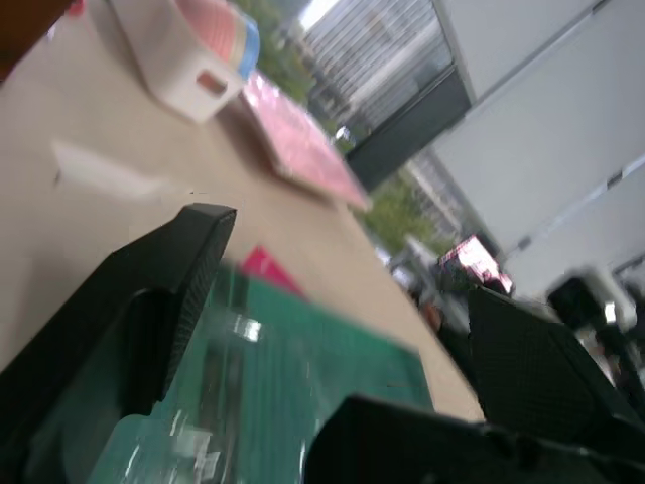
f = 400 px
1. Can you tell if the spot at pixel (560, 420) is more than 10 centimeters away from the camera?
no
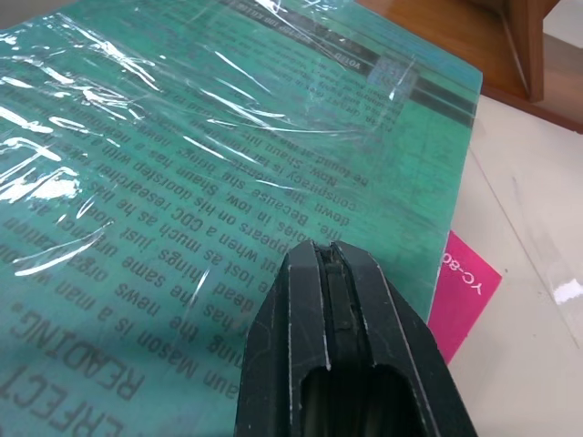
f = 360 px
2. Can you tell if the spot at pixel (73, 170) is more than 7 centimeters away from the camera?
yes
